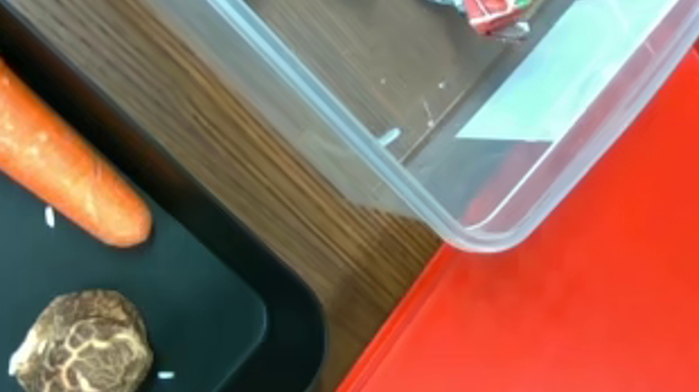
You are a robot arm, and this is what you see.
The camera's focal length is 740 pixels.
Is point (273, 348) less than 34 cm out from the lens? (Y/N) Y
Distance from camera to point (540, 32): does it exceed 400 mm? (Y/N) N
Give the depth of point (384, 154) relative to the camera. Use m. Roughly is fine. 0.19
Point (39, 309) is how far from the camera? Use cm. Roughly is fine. 25
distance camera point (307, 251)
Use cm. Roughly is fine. 28
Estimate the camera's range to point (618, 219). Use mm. 336
